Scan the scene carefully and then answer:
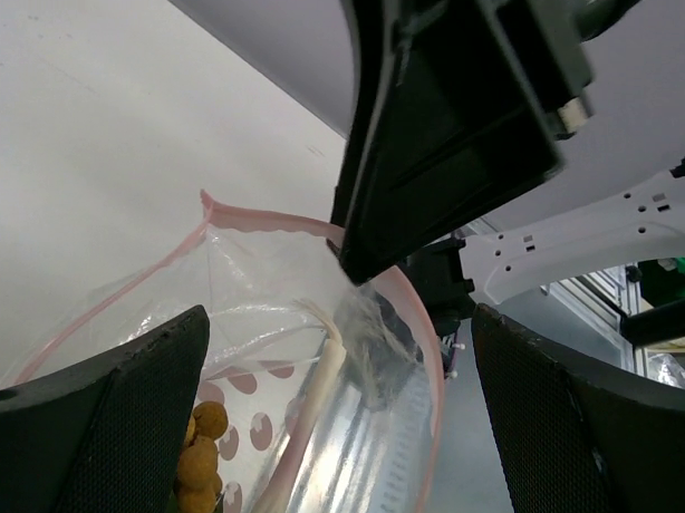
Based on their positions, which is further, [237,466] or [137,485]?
[237,466]

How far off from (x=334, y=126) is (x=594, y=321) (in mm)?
583

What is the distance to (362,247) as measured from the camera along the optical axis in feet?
0.485

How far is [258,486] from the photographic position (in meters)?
0.388

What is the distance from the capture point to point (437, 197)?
0.457 feet

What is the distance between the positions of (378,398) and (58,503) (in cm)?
44.0

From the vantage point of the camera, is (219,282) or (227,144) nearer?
(219,282)

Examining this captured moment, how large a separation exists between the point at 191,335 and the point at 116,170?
39.3cm

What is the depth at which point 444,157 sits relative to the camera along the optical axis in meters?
0.135

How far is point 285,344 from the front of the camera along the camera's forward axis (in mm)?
462

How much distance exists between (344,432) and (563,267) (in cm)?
26.9

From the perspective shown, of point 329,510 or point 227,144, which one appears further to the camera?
point 227,144

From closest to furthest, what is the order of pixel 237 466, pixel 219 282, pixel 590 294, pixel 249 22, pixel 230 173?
pixel 237 466 → pixel 219 282 → pixel 230 173 → pixel 249 22 → pixel 590 294

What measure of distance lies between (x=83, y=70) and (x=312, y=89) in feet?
1.056

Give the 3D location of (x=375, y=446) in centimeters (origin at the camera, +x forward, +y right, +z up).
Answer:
(46.2, 3.4, -20.1)

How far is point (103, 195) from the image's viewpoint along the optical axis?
43.6 cm

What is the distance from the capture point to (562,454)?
0.089 metres

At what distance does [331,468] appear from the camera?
1.405ft

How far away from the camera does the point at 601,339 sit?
2.558 ft

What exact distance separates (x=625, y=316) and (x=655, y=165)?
14.07 inches

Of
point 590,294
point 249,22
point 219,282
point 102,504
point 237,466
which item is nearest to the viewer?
point 102,504

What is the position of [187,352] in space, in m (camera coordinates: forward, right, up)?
(0.130, -0.046, -0.029)

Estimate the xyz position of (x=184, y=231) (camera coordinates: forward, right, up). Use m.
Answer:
(0.464, -0.169, 0.028)
